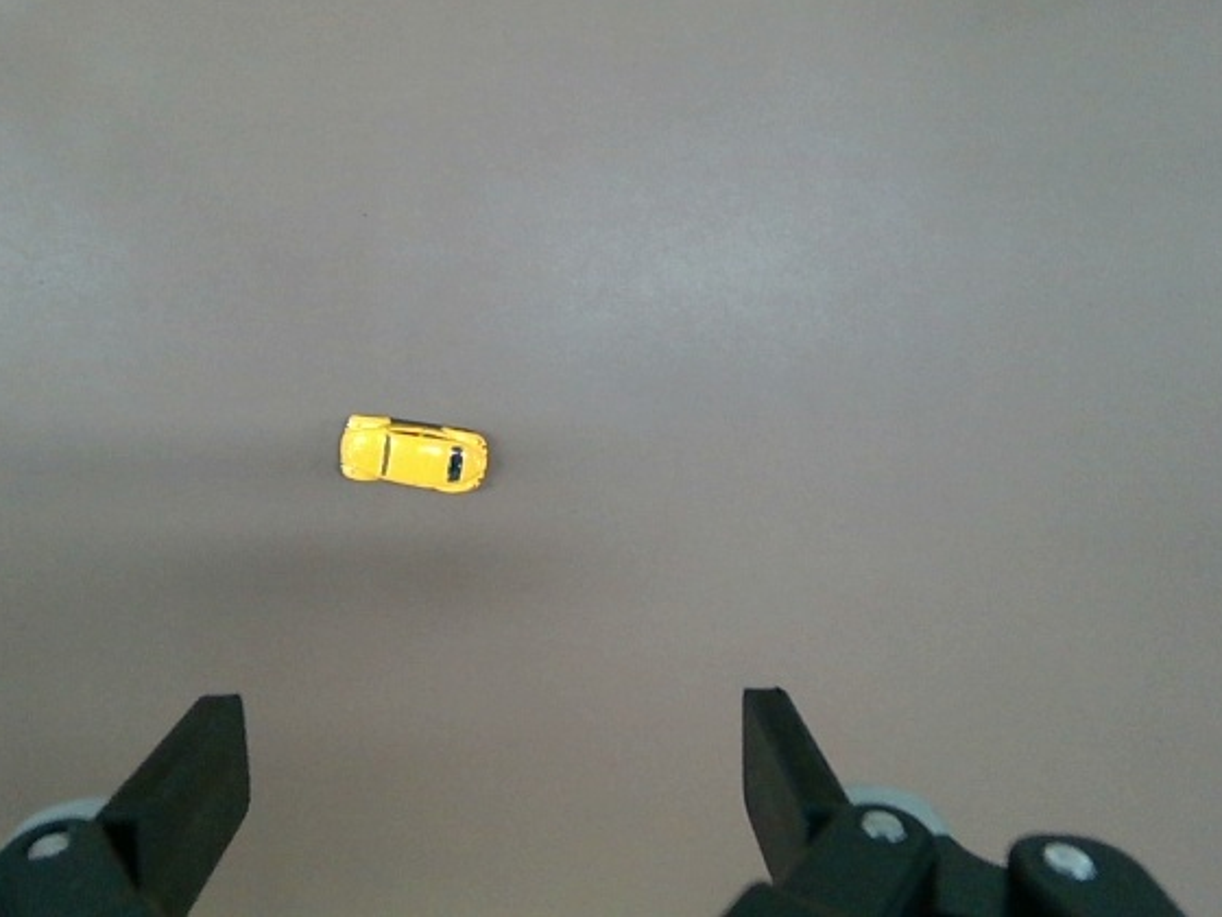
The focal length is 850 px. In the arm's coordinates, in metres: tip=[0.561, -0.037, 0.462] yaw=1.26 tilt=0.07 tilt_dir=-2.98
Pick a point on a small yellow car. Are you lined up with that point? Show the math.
Small yellow car: at (413, 457)
Going straight down, the gripper lands at: (552, 442)
Offset right in the picture ≈ -0.095 m
Offset up in the picture ≈ -0.005 m
Picture right, in the arm's axes = (cos(yaw), sin(yaw)) = (cos(1.26), sin(1.26)) = (0.306, 0.952)
Picture up, in the arm's axes = (-sin(yaw), cos(yaw)) = (-0.952, 0.306)
Move = offset right * picture right + offset up * picture up = -0.095 * (0.306, 0.952) + (-0.005) * (-0.952, 0.306) = (-0.024, -0.092) m
Goal = tip + move = (0.561, -0.037) + (-0.024, -0.092) = (0.537, -0.129) m
Length of the move = sqrt((-0.024)^2 + (-0.092)^2) = 0.095 m
Lined up (within 0.02 m)? 0.095 >= 0.02, so no
